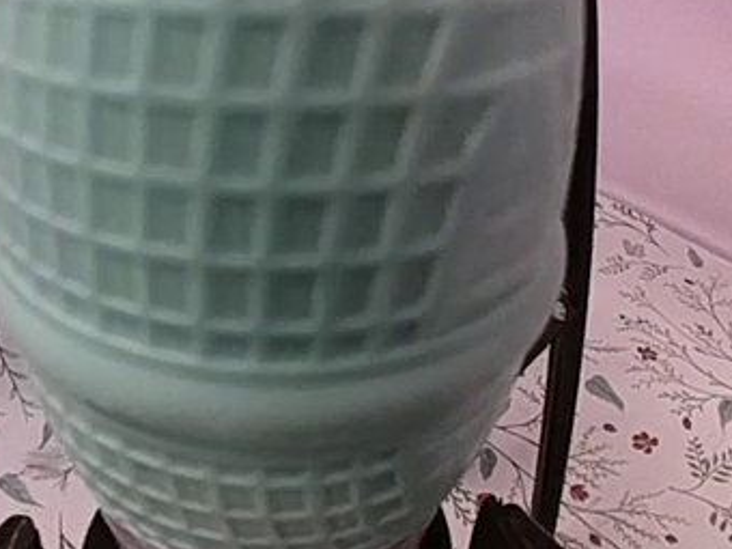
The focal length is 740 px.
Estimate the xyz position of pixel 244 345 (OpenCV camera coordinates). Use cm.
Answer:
(-0.7, 0.4, 4.1)

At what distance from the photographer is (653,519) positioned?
0.371m

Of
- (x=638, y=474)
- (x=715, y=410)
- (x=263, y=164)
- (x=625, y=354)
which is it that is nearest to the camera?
(x=263, y=164)

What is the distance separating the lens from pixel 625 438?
0.417 meters

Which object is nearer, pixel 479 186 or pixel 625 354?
pixel 479 186

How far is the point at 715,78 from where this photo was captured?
55.0 cm

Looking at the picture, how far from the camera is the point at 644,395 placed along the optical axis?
44.8 centimetres

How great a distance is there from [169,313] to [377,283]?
12 millimetres

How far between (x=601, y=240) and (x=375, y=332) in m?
0.579

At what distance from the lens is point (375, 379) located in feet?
0.144

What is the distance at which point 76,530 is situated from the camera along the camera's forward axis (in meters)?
0.334

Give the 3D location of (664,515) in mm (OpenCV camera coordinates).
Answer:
(166, 135, 373)

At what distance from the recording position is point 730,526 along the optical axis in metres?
0.366

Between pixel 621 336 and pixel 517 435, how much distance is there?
12.6 centimetres

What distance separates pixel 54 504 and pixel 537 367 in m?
0.297

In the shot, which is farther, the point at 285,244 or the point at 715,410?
the point at 715,410

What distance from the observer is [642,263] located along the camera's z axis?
0.563 metres

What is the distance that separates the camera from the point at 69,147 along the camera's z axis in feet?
0.120

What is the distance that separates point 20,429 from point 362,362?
395 millimetres

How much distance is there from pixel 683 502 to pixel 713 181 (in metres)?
0.315

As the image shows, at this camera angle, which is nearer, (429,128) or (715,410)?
(429,128)

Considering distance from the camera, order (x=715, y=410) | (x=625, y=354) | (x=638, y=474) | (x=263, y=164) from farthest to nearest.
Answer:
(x=625, y=354) → (x=715, y=410) → (x=638, y=474) → (x=263, y=164)

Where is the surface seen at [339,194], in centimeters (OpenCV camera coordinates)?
(-0.1, -0.4, 3.7)
